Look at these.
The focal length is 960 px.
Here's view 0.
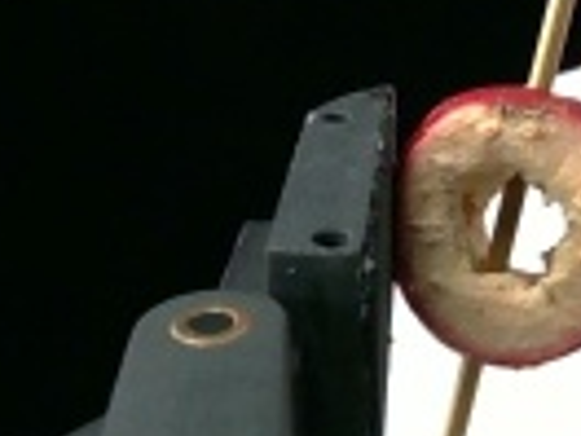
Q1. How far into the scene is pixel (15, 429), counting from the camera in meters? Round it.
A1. 1.4

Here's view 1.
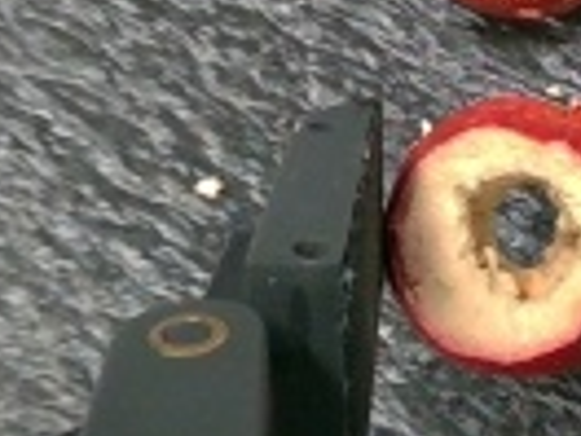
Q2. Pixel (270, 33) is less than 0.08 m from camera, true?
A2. No

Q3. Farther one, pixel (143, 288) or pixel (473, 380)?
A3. pixel (143, 288)

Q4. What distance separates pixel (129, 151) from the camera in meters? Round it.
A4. 0.2

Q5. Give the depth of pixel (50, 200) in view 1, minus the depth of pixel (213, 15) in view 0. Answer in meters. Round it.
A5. -1.3

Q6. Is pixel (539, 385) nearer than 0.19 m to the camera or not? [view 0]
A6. No

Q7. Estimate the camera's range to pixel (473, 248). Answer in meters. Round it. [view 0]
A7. 0.1

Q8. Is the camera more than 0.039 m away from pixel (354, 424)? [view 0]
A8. Yes

